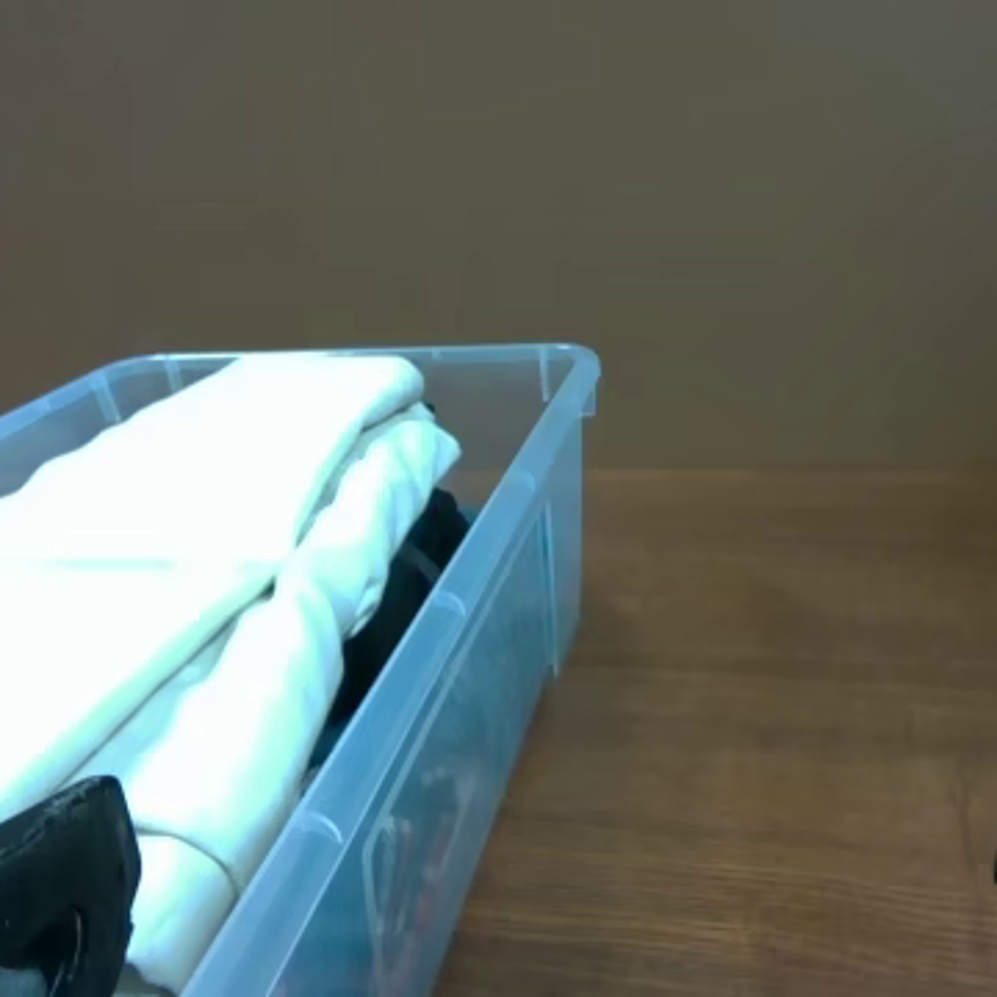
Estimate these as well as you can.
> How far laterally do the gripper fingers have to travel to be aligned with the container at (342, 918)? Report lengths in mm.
Left 50 mm.
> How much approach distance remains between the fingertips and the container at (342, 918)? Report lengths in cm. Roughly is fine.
5 cm.
